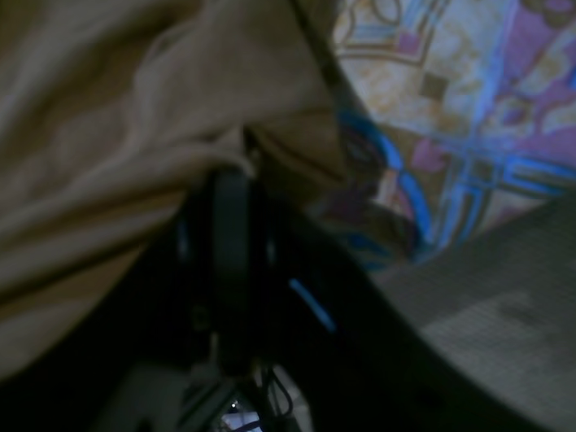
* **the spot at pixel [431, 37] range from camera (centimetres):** 15
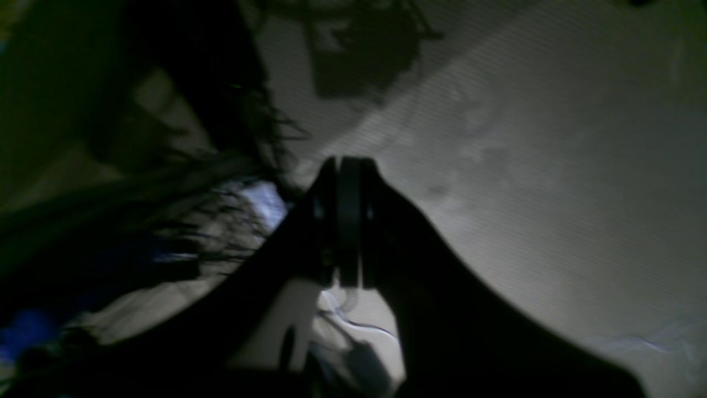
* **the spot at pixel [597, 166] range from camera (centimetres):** 15
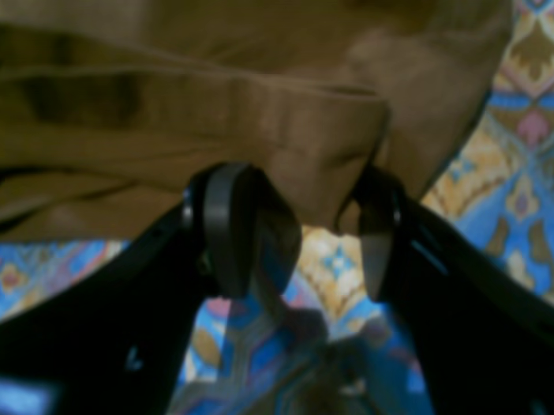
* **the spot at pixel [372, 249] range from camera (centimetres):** 9
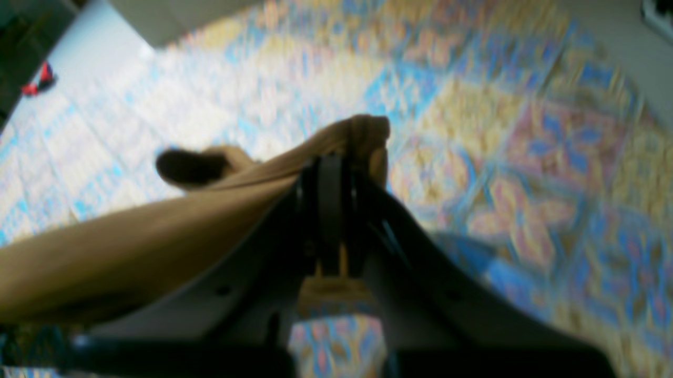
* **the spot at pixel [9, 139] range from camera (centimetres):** 68
